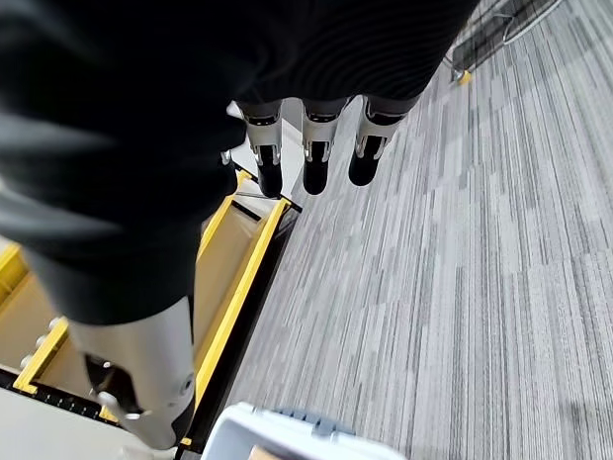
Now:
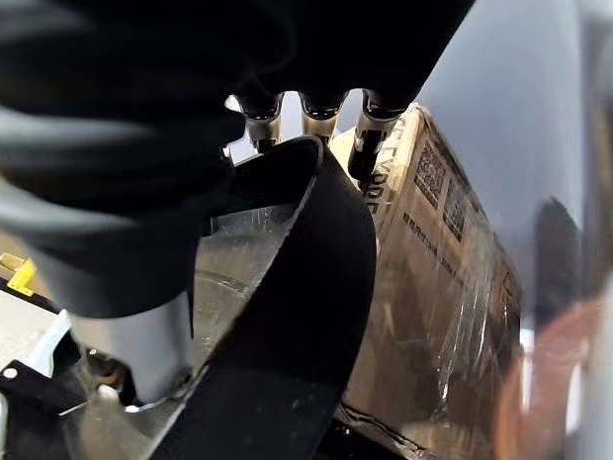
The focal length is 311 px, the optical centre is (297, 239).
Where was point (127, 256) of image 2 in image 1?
on the gripper
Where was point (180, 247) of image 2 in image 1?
on the gripper
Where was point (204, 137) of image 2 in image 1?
on the gripper
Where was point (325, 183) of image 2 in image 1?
moved
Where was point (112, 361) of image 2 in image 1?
on the gripper
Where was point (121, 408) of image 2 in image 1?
on the gripper
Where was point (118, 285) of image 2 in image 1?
on the gripper
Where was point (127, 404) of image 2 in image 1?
on the gripper
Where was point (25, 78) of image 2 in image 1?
on the gripper
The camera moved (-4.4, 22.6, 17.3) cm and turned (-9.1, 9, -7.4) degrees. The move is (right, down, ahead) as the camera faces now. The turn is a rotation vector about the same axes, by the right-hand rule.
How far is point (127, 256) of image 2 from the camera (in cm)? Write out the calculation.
Same point in image 1: it moves with the camera, so can't triangulate
Depth by eye ≈ 5.9 cm
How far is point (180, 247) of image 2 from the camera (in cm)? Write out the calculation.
Same point in image 1: it moves with the camera, so can't triangulate
Depth by eye ≈ 6.6 cm
